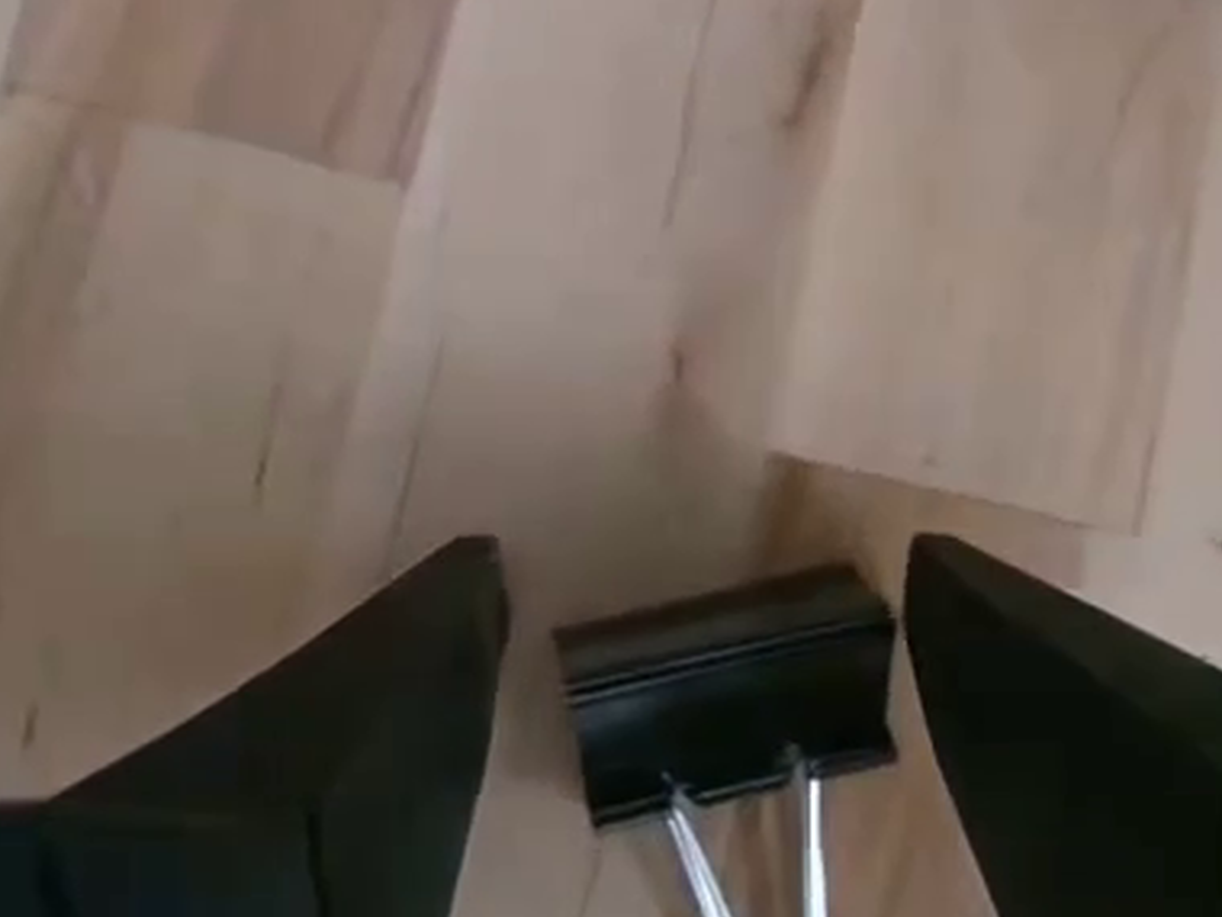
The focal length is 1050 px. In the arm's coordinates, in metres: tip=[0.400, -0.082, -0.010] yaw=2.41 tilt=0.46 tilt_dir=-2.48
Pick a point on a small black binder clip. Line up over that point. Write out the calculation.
Small black binder clip: pixel (728, 686)
Going straight down, the gripper lands at: (718, 572)
Error right in the image ≈ 0.000 m
Error up in the image ≈ -0.011 m
Image right, in the arm's axes = (cos(yaw), sin(yaw)) = (cos(2.41), sin(2.41)) = (-0.744, 0.668)
Image up, in the arm's axes = (-sin(yaw), cos(yaw)) = (-0.668, -0.744)
Move = error right × image right + error up × image up = 0.000 × (-0.744, 0.668) + (-0.011) × (-0.668, -0.744) = (0.007, 0.008) m
New position = tip + move = (0.400, -0.082) + (0.007, 0.008) = (0.407, -0.074) m
Length of the move = √(0.007² + 0.008²) = 0.011 m
Lined up already (within 0.02 m)? 0.011 < 0.02, so yes
